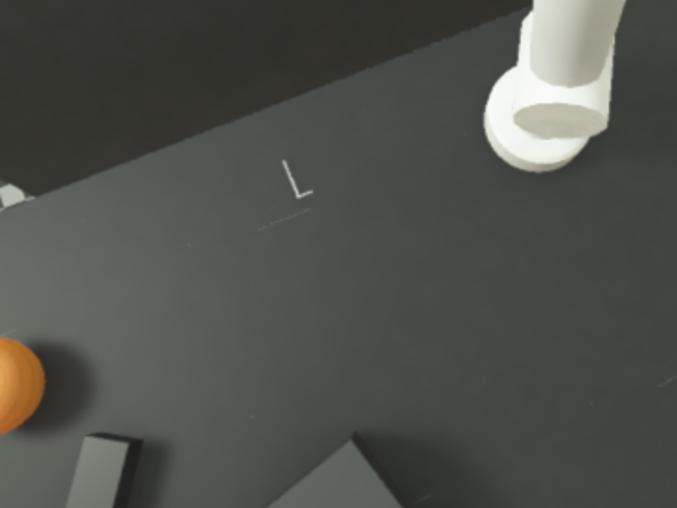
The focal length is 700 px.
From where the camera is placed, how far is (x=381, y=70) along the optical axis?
686 mm

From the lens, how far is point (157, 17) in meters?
0.930

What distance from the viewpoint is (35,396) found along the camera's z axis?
613 millimetres

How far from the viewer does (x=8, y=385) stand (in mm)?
591

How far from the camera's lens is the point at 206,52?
41.48 inches

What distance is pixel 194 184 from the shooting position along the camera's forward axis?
26.66 inches

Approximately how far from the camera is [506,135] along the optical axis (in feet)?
2.067
